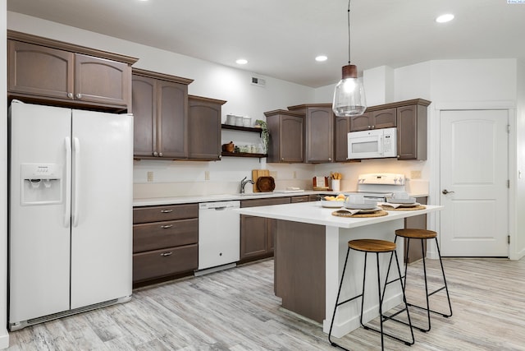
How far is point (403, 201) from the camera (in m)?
2.836
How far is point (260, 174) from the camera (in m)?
5.191
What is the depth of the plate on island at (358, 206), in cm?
249.2
